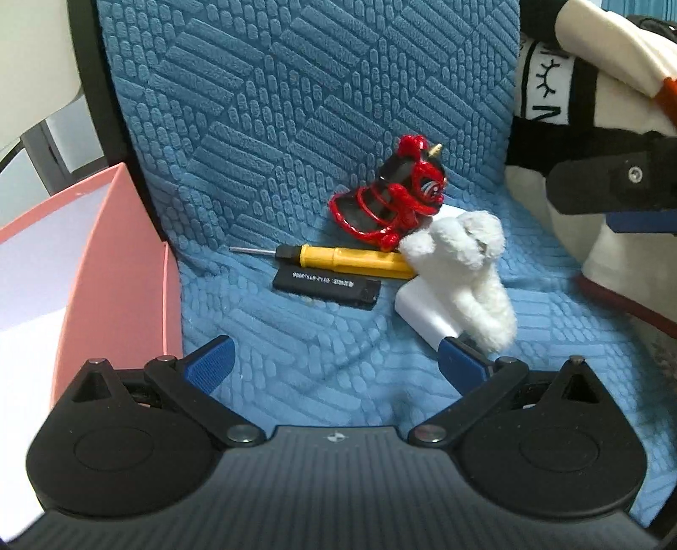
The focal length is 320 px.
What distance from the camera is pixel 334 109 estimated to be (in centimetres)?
23.4

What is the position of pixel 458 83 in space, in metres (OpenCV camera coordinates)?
(0.107, -0.169, 0.245)

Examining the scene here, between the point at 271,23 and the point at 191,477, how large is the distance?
0.246 metres

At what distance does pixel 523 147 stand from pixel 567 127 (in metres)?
0.065

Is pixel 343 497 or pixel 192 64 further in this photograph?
pixel 192 64

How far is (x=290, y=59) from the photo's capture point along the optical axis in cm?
19.7

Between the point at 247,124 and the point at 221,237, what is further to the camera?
the point at 221,237

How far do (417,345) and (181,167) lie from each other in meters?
0.222

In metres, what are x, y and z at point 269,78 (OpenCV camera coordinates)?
(-0.052, -0.140, 0.203)

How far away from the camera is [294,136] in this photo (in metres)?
0.242

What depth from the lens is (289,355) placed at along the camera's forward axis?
0.719 ft

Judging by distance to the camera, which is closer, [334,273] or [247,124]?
[247,124]

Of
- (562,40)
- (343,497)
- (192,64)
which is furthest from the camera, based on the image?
(562,40)

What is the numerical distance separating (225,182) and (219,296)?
0.309 feet

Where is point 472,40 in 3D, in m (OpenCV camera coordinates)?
(0.117, -0.204, 0.216)

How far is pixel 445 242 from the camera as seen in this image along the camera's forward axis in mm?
183

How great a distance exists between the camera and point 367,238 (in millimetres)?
252

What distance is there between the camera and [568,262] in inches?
10.29

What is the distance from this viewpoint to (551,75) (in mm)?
243

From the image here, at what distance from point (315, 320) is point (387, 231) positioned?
0.088 m

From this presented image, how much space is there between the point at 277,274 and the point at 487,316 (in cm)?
16.5

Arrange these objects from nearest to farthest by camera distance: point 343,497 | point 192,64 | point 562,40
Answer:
point 343,497 → point 192,64 → point 562,40

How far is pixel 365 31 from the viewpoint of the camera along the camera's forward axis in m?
0.195
